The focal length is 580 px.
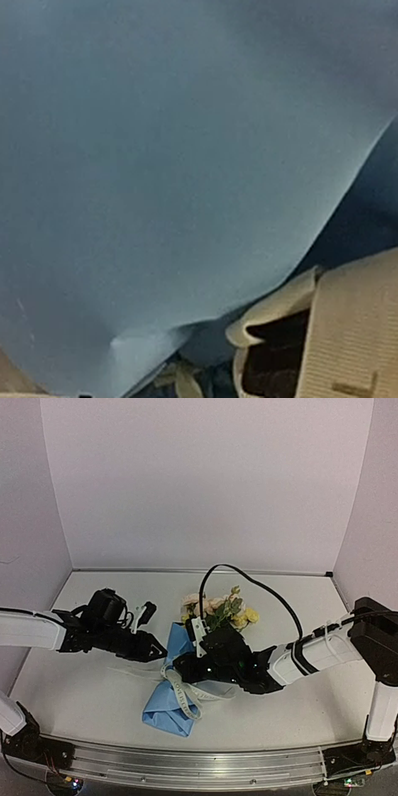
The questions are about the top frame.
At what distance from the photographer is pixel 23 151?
5.11 inches

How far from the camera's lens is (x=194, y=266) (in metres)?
0.128

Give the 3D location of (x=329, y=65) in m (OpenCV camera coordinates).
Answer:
(0.028, -0.028, 0.117)

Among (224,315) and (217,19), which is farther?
(224,315)

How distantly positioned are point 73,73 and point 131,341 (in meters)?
0.063

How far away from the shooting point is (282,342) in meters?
0.134

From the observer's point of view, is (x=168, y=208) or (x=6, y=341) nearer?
(x=168, y=208)

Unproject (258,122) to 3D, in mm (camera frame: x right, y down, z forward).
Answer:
(12, -16, 119)

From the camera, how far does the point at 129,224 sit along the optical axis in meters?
0.129

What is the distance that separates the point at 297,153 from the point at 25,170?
62 mm

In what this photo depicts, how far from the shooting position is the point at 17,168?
0.431 ft

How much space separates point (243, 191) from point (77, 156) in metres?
0.038

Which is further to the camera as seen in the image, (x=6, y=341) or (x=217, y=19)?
(x=6, y=341)

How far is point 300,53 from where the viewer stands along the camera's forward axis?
117 millimetres

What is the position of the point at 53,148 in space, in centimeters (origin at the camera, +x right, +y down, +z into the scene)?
(-3.3, -1.1, 12.8)

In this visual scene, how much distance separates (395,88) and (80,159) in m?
0.071

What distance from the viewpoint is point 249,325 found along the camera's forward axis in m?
0.136

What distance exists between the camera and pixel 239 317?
0.451 ft

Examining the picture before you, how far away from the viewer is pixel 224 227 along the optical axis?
125 millimetres

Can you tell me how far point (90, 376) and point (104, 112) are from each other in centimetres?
6.6

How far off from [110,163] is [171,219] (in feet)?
0.060
